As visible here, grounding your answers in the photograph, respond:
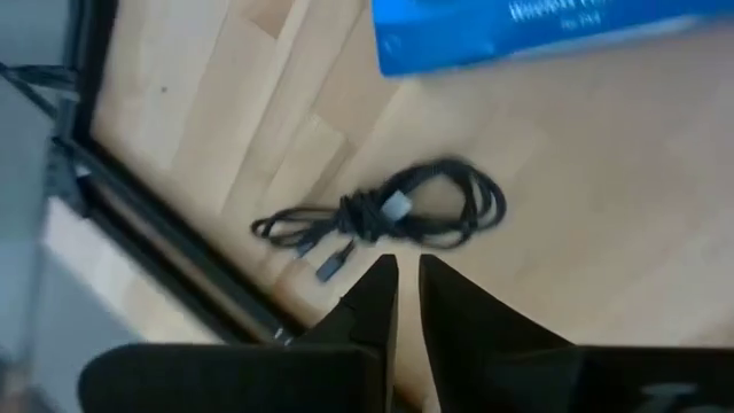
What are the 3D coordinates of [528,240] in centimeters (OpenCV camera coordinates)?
(10.2, 1.9, 23.9)

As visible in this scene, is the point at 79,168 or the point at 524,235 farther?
the point at 79,168

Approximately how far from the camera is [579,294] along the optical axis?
0.777 feet

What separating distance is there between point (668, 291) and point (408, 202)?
164 mm

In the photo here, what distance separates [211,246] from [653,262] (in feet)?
1.08

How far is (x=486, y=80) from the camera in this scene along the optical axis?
0.22 meters

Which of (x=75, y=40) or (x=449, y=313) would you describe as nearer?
(x=449, y=313)

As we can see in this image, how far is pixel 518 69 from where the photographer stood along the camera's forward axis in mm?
212

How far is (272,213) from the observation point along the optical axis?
30.3 cm

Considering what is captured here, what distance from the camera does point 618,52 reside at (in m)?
0.19

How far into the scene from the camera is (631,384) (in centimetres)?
3.5

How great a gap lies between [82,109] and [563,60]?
38.7cm

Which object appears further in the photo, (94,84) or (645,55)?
(94,84)

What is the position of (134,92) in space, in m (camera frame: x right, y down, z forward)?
(-0.203, -0.102, 0.318)

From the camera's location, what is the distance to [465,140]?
234 mm

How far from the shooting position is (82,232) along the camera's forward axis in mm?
360

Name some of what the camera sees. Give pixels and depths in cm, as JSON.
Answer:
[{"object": "black frame rail", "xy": [173, 246], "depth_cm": 32.3}]

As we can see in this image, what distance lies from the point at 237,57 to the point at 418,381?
0.29m
